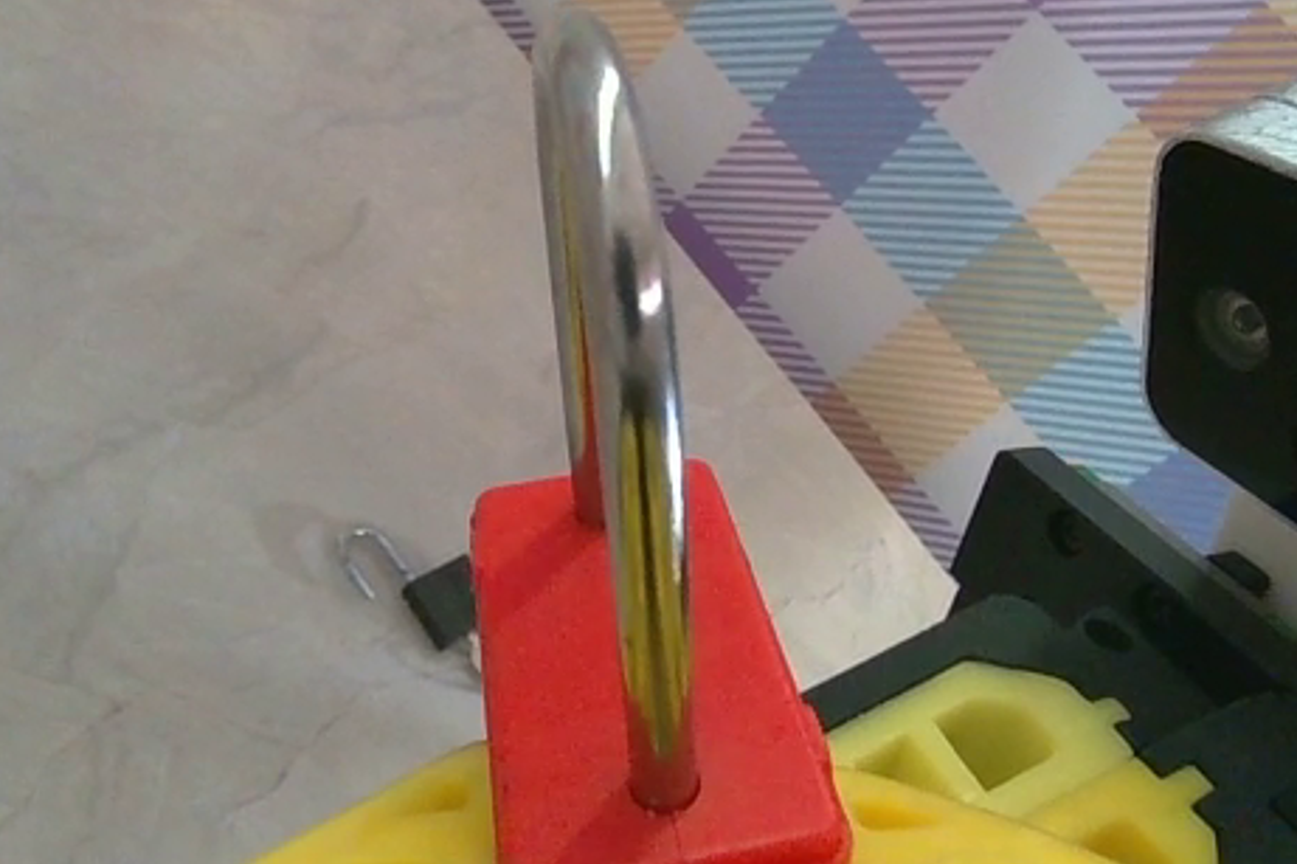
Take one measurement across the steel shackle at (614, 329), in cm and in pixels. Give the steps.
Actual size ≈ 4.6 cm
Edges: (580, 11), (666, 809)
Size in the image = sqrt((666 - 580)^2 + (809 - 11)^2) = 803 px
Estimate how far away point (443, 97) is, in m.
0.671
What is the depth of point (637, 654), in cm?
6.2
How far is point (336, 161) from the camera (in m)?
0.563
